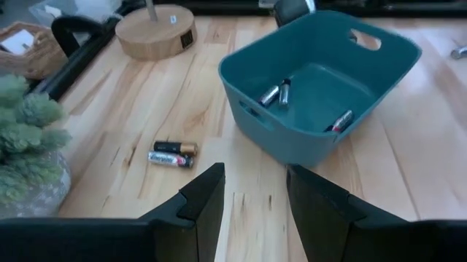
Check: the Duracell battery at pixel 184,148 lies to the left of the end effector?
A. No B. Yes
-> B
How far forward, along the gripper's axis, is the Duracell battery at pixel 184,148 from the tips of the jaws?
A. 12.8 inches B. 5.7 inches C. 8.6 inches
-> B
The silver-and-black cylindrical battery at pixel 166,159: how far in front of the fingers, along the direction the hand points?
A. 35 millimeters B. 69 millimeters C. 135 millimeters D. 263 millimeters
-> C
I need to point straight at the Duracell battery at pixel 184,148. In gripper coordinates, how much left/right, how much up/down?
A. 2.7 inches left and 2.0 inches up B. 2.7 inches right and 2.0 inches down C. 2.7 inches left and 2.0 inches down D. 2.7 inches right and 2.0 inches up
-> C
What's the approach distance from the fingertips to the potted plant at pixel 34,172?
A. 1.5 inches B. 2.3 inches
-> B
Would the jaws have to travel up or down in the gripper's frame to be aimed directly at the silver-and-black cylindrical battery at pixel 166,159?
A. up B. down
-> B
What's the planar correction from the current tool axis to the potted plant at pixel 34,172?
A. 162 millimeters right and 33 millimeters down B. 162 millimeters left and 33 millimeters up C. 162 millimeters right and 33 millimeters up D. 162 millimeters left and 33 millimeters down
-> D
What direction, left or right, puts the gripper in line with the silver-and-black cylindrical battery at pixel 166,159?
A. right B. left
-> B
